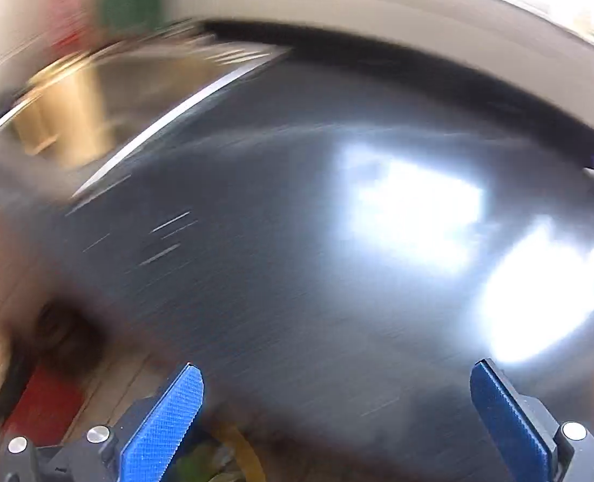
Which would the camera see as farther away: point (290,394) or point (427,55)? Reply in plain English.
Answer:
Comparing point (427,55) and point (290,394), the more distant object is point (427,55).
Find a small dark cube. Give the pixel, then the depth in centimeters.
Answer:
This image doesn't seem to have a small dark cube in it.
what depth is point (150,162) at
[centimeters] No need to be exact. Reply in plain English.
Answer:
Point (150,162) has a depth from the camera of 30 centimetres.
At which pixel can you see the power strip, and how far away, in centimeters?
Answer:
I can't find the power strip in this picture.
